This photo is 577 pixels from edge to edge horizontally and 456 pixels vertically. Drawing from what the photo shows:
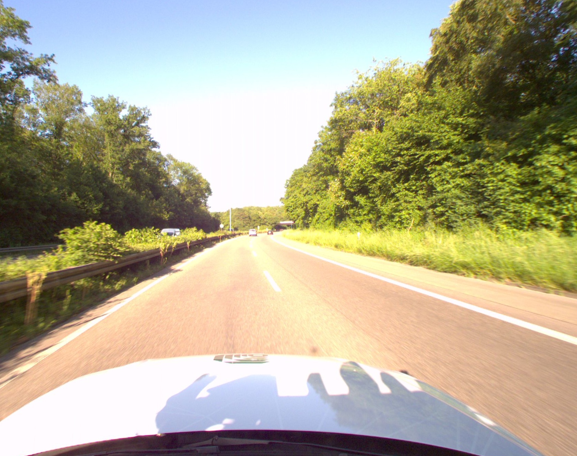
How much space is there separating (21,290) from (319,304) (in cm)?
545

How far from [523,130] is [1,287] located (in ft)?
61.4

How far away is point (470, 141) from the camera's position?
2125 centimetres

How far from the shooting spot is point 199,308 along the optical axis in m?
6.47

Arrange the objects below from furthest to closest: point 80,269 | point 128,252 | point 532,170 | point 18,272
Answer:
1. point 532,170
2. point 128,252
3. point 80,269
4. point 18,272

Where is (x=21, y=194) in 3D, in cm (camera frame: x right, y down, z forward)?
(-2554, -311, 2797)

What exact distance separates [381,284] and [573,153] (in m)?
8.43

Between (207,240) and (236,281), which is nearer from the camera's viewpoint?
(236,281)

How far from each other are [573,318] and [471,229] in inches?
471

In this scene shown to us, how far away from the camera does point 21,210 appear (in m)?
28.5

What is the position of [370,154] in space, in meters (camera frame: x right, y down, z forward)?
(6.51, -6.11, 29.23)

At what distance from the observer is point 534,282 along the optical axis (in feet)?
32.5

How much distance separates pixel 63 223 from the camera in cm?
3525

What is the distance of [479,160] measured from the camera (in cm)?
1621

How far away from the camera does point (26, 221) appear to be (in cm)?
2736

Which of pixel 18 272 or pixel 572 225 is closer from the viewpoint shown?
pixel 18 272

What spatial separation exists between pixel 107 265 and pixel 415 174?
2093 centimetres

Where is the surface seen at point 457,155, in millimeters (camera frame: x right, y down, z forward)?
(8798, -3854, 19570)

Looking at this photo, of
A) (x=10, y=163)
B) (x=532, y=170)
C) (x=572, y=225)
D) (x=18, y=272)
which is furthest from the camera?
(x=10, y=163)

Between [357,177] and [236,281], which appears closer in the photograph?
[236,281]

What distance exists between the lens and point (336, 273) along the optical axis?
40.3 feet

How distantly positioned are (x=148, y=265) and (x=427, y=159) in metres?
17.9

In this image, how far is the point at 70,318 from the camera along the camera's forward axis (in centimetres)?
526
